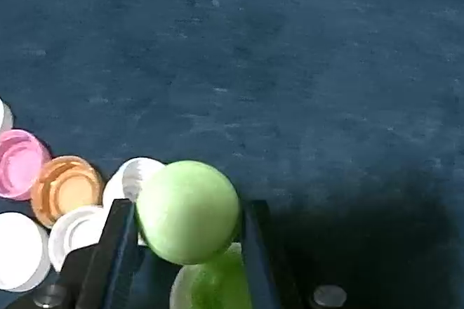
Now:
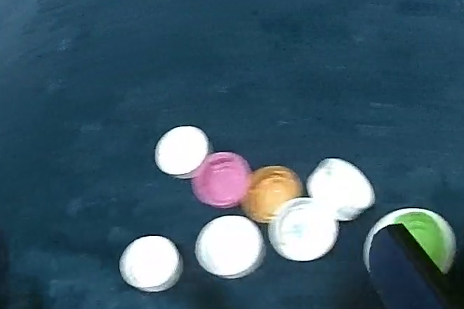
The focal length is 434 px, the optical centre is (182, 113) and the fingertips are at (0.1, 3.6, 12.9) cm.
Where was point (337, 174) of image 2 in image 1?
[141, 180]
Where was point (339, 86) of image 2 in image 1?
[176, 60]
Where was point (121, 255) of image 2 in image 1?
out of view
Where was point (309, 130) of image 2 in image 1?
[125, 115]
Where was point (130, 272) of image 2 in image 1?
out of view
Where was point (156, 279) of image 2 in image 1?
out of view
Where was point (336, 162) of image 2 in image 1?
[148, 163]
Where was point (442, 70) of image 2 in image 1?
[317, 55]
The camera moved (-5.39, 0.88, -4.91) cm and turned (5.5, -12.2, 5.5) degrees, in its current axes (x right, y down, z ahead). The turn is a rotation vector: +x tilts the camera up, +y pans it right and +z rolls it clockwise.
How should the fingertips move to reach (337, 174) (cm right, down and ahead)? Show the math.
In image 1: (141, 180)
Lens distortion: too large to triangulate
Depth ≈ 20.0 cm
Right of the camera ≈ 7.6 cm
Down from the camera ≈ 3.0 cm
Offset = (right, down, depth) - fingertips = (7.6, 3.0, 20.0) - (0.1, 3.6, 12.9) = (7.5, -0.6, 7.1) cm
Between the fingers? no
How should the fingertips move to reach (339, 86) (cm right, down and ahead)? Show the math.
In image 1: (176, 60)
Lens distortion: too large to triangulate
Depth ≈ 23.2 cm
Right of the camera ≈ 8.8 cm
Down from the camera ≈ -1.5 cm
Offset = (right, down, depth) - fingertips = (8.8, -1.5, 23.2) - (0.1, 3.6, 12.9) = (8.7, -5.1, 10.3) cm
Between the fingers? no
